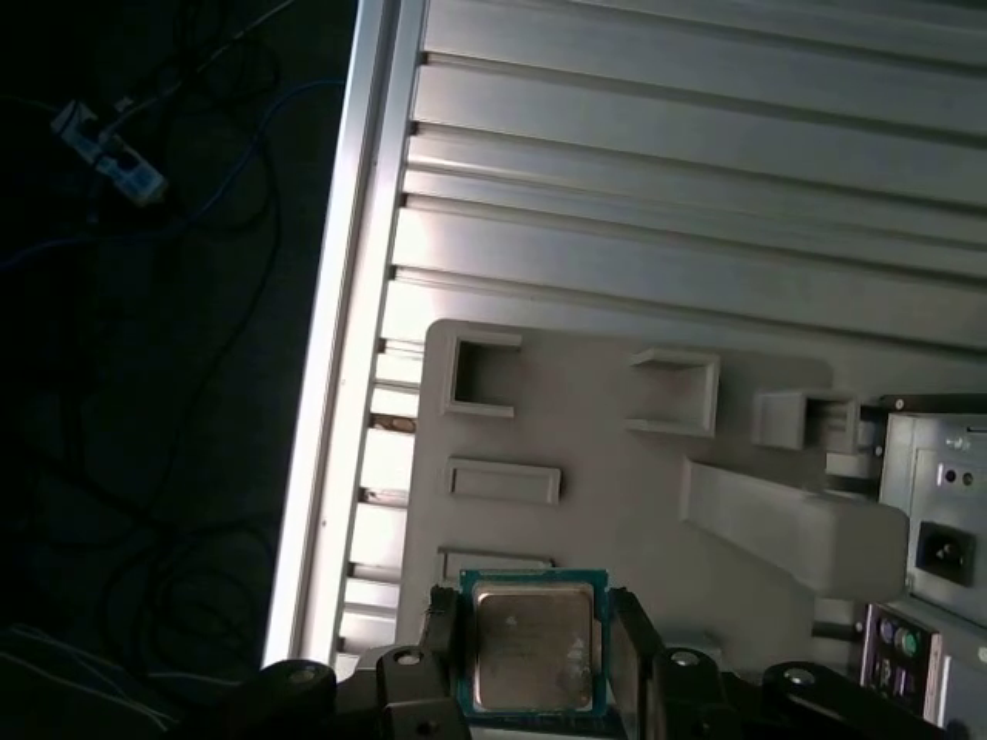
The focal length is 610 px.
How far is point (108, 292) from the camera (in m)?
1.136
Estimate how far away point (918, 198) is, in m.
0.337
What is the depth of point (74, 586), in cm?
113.0
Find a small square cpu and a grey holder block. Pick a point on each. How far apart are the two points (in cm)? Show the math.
Small square cpu: at (535, 655), depth ~ 14.8 cm
Grey holder block: at (793, 420), depth ~ 28.7 cm
Gap across the image ~ 14.0 cm
Depth gap = 28.7 - 14.8 = 13.9 cm
Straight-line distance = sqrt(gap across the image**2 + depth gap**2) = sqrt(14.0**2 + 13.9**2) = 19.7 cm
